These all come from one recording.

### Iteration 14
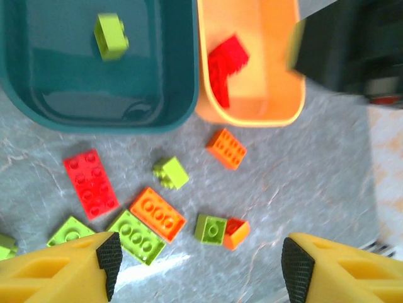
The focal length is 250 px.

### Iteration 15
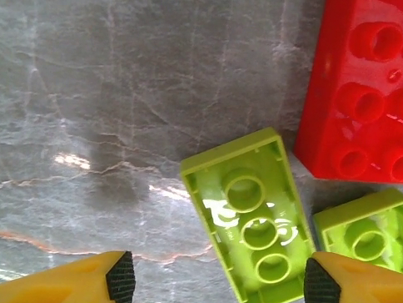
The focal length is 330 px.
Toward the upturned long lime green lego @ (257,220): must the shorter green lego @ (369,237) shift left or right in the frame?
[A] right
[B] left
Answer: [B]
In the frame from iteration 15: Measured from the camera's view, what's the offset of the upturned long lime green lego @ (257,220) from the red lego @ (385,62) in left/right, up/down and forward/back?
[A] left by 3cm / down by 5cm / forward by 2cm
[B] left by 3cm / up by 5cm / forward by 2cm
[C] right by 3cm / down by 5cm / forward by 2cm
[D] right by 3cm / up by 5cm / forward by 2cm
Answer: [A]
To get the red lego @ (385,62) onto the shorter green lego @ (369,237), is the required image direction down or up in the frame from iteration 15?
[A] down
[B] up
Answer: [A]
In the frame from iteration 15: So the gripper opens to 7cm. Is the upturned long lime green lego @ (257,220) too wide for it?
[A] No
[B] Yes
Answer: [A]
